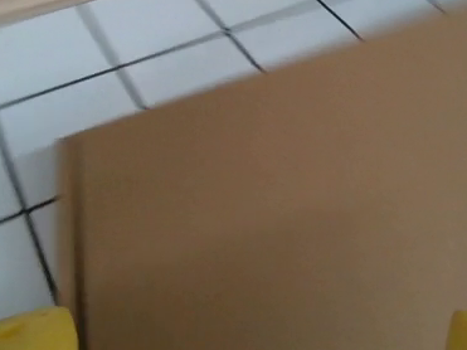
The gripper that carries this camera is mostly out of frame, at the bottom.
remaining gripper advance to the cardboard located at (278,234) (centimetres)? No need to be exact. Format: JSON
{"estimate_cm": 10}
